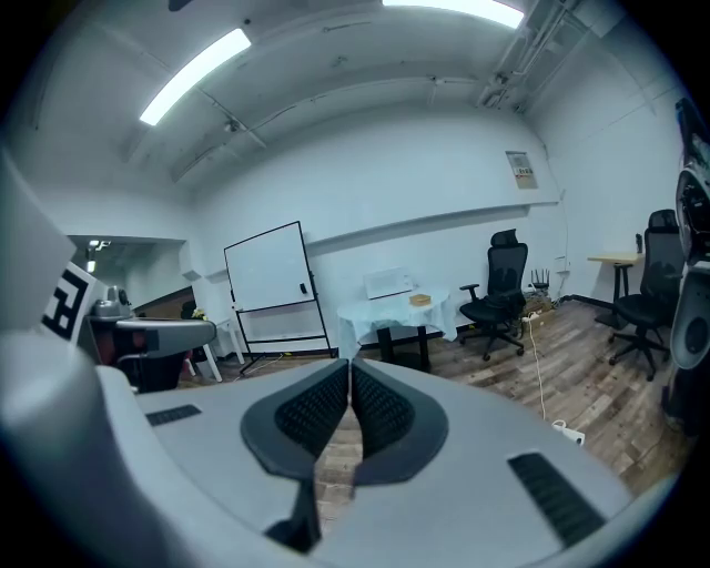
Seen from the camera, of the spot at (306, 206) and the spot at (384, 274) the further one is the spot at (306, 206).
The z-distance from the camera to the spot at (455, 378) is 3.9 ft.
The camera depth at the spot at (347, 355) is 4.1 ft.
The distance from the camera to the spot at (330, 131) is 5.5 ft.
